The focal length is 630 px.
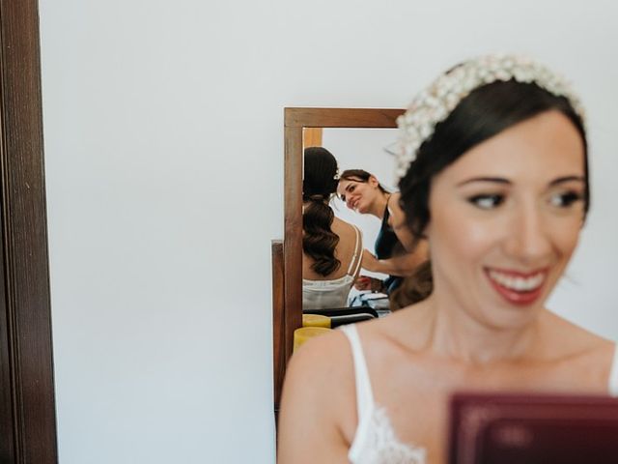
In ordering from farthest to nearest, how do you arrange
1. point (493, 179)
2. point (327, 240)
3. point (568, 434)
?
point (327, 240), point (493, 179), point (568, 434)

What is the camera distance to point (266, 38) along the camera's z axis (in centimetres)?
135

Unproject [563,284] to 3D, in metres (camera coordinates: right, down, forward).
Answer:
(0.50, 0.10, 1.23)

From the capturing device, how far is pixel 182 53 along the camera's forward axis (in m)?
1.35

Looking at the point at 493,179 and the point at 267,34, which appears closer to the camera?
the point at 493,179

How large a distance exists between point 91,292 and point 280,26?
72cm

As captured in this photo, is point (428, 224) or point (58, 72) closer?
point (428, 224)

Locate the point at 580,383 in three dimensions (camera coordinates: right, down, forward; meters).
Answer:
(0.28, 0.16, 0.65)

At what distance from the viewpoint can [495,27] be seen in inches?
54.6

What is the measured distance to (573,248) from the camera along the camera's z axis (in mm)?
604

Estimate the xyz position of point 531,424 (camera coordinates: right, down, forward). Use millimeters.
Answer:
(157, 136, 444)

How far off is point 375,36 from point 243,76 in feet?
0.98

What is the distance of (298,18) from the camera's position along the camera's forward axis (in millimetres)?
1353

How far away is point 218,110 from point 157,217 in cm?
27

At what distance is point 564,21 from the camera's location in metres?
1.40

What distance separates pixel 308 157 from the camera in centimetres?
128

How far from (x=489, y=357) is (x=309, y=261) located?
2.24ft

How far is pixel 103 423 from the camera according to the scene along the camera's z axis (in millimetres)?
1441

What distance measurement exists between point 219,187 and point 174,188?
0.10m

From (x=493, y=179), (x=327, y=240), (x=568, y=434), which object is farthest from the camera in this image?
(x=327, y=240)

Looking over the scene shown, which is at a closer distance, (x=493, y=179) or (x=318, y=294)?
(x=493, y=179)

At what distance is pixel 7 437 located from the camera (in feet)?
4.65

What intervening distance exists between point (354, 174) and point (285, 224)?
0.18 metres
